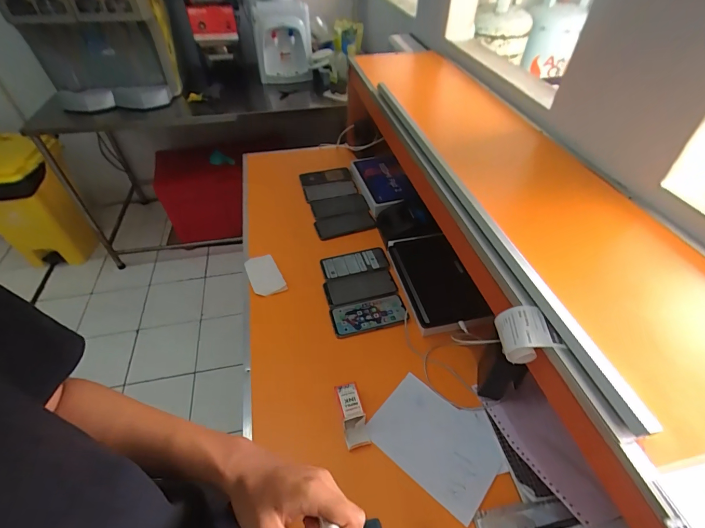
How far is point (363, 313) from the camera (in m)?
0.787
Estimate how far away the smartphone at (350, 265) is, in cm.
90.5
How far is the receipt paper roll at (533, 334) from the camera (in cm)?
42.8
